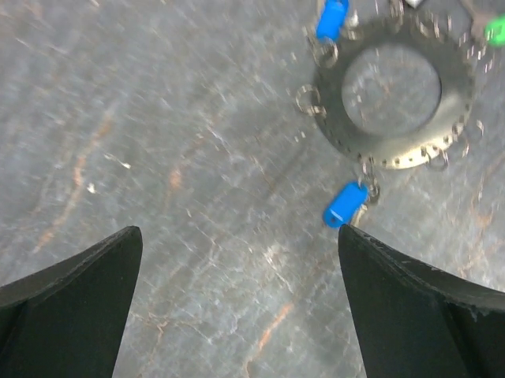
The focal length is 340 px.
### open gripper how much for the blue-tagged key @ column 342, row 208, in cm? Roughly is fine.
2 cm.

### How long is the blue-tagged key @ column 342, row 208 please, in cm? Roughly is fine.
5 cm.

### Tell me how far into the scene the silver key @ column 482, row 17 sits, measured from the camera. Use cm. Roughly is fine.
30 cm.

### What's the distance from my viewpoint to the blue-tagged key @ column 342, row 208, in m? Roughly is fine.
0.31 m.

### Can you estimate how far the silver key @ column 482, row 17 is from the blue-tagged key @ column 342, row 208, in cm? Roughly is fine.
21 cm.

